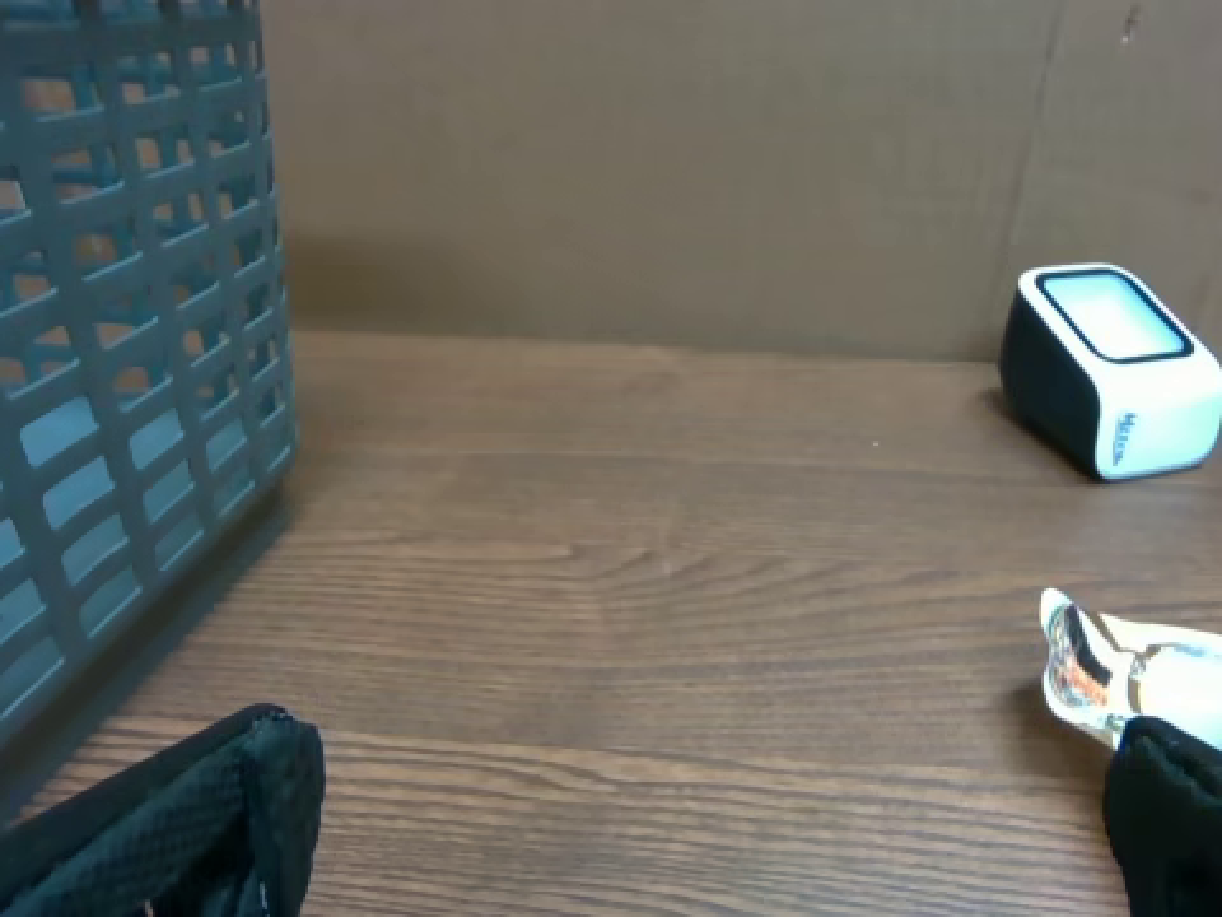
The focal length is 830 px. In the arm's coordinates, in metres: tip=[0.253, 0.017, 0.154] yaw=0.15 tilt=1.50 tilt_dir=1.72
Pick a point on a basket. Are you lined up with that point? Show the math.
Basket: pixel (67, 383)
Spot straight below the gripper: below the image
Gap right in the image ≈ -0.191 m
Gap up in the image ≈ 0.160 m
Image right, in the arm's axes = (cos(yaw), sin(yaw)) = (cos(0.15), sin(0.15)) = (0.989, 0.149)
Image up, in the arm's axes = (-sin(yaw), cos(yaw)) = (-0.149, 0.989)
Move = gap right * image right + gap up * image up = -0.191 * (0.989, 0.149) + 0.160 * (-0.149, 0.989) = (-0.213, 0.130) m
Goal = tip + move = (0.253, 0.017) + (-0.213, 0.130) = (0.040, 0.147) m
Distance to move = sqrt((-0.213)^2 + 0.130^2) = 0.250 m
Lined up (within 0.02 m)? 0.250 >= 0.02, so no
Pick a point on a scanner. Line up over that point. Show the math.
Scanner: pixel (1116, 370)
Spot straight below the gripper: below the image
Gap right in the image ≈ 0.234 m
Gap up in the image ≈ 0.357 m
Image right, in the arm's axes = (cos(yaw), sin(yaw)) = (cos(0.15), sin(0.15)) = (0.989, 0.149)
Image up, in the arm's axes = (-sin(yaw), cos(yaw)) = (-0.149, 0.989)
Move = gap right * image right + gap up * image up = 0.234 * (0.989, 0.149) + 0.357 * (-0.149, 0.989) = (0.178, 0.388) m
Goal = tip + move = (0.253, 0.017) + (0.178, 0.388) = (0.431, 0.405) m
Distance to move = sqrt(0.178^2 + 0.388^2) = 0.427 m
Lined up already (within 0.02 m)? 0.427 >= 0.02, so no
